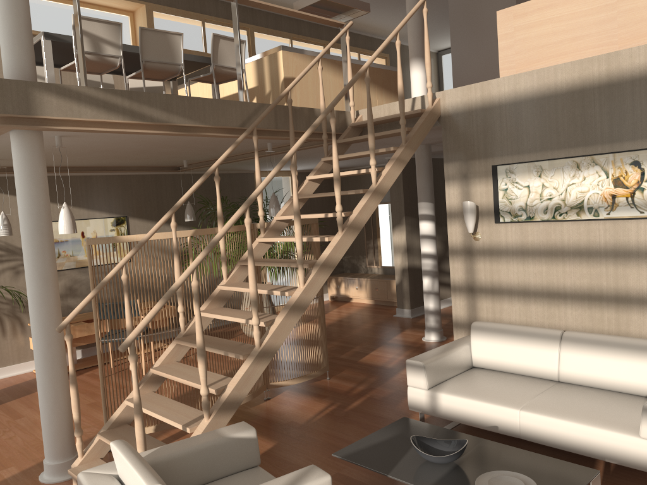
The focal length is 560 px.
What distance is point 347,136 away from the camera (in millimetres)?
5530

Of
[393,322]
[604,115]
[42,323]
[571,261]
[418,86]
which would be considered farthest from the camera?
[393,322]

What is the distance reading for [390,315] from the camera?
28.2 feet

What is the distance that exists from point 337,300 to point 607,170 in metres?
6.63

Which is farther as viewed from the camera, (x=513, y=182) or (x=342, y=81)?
(x=342, y=81)

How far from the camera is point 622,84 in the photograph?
156 inches

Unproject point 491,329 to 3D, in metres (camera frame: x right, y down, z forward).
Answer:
(1.32, 0.68, 4.39)

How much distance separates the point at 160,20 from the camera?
8020mm

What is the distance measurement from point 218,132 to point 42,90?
4.61 ft

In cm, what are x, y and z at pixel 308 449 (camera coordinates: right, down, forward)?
(-11, 151, 407)

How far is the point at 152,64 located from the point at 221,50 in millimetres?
707

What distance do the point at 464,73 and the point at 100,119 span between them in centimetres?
645

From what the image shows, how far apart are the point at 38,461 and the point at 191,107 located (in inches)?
116

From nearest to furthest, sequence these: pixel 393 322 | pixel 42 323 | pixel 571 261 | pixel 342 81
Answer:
pixel 42 323
pixel 571 261
pixel 342 81
pixel 393 322

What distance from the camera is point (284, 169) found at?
30.8 feet

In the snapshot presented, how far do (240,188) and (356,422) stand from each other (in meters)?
5.33

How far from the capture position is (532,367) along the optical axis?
410cm

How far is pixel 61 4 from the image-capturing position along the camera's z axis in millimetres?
7422

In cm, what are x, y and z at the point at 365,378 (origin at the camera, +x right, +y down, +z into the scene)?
(42, 137, 562)

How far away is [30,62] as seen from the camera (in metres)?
3.75

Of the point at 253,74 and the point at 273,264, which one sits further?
the point at 253,74

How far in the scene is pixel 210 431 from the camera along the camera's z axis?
10.9 ft

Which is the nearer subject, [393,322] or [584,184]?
[584,184]
